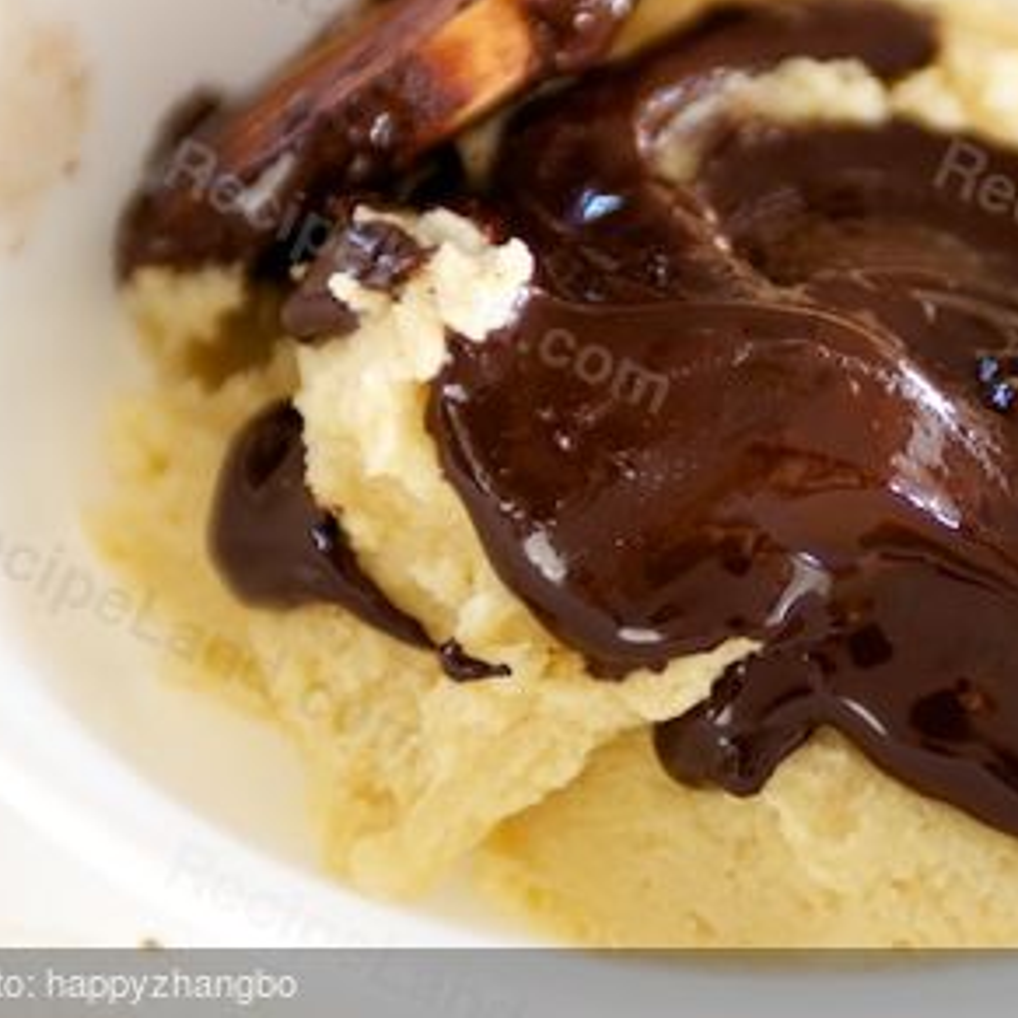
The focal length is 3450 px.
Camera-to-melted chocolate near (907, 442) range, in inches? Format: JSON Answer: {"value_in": 13.9}
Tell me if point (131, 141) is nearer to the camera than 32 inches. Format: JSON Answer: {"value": true}
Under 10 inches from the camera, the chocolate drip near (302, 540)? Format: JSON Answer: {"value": false}
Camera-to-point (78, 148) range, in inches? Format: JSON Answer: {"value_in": 15.3}
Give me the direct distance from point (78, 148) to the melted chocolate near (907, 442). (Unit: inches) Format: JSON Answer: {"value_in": 4.1}
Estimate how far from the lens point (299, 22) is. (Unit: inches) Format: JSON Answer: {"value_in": 16.0}
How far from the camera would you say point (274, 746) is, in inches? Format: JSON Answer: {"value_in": 15.0}
